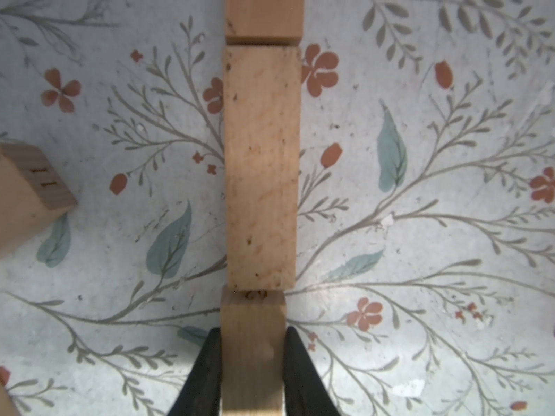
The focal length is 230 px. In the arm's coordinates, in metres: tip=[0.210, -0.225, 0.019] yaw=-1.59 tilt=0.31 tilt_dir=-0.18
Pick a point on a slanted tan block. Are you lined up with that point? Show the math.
Slanted tan block: pixel (261, 22)
Going straight down, the gripper lands at: (251, 338)
Error right in the picture ≈ 0.003 m
Error up in the picture ≈ 0.105 m
Picture right, in the arm's axes = (cos(yaw), sin(yaw)) = (cos(-1.59), sin(-1.59)) = (-0.019, -1.000)
Picture up, in the arm's axes = (-sin(yaw), cos(yaw)) = (1.000, -0.019)
Move = error right × picture right + error up × picture up = 0.003 × (-0.019, -1.000) + 0.105 × (1.000, -0.019) = (0.105, -0.005) m
New position = tip + move = (0.210, -0.225) + (0.105, -0.005) = (0.315, -0.230) m
Distance to move = √(0.105² + (-0.005)²) = 0.105 m
Lined up (within 0.02 m)? 0.105 ≥ 0.02, so no
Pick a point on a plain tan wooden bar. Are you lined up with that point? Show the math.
Plain tan wooden bar: pixel (2, 200)
Going straight down, the gripper lands at: (251, 338)
Error right in the picture ≈ -0.082 m
Error up in the picture ≈ 0.055 m
Picture right, in the arm's axes = (cos(yaw), sin(yaw)) = (cos(-1.59), sin(-1.59)) = (-0.019, -1.000)
Picture up, in the arm's axes = (-sin(yaw), cos(yaw)) = (1.000, -0.019)
Move = error right × picture right + error up × picture up = -0.082 × (-0.019, -1.000) + 0.055 × (1.000, -0.019) = (0.057, 0.081) m
New position = tip + move = (0.210, -0.225) + (0.057, 0.081) = (0.267, -0.144) m
Distance to move = √(0.057² + 0.081²) = 0.099 m
Lined up (within 0.02 m)? 0.099 ≥ 0.02, so no
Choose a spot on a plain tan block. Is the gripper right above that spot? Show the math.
Plain tan block: pixel (261, 70)
Going straight down, the gripper lands at: (251, 338)
Error right in the picture ≈ 0.002 m
Error up in the picture ≈ 0.092 m
Picture right, in the arm's axes = (cos(yaw), sin(yaw)) = (cos(-1.59), sin(-1.59)) = (-0.019, -1.000)
Picture up, in the arm's axes = (-sin(yaw), cos(yaw)) = (1.000, -0.019)
Move = error right × picture right + error up × picture up = 0.002 × (-0.019, -1.000) + 0.092 × (1.000, -0.019) = (0.092, -0.004) m
New position = tip + move = (0.210, -0.225) + (0.092, -0.004) = (0.302, -0.229) m
Distance to move = √(0.092² + (-0.004)²) = 0.092 m
Lined up (within 0.02 m)? 0.092 ≥ 0.02, so no
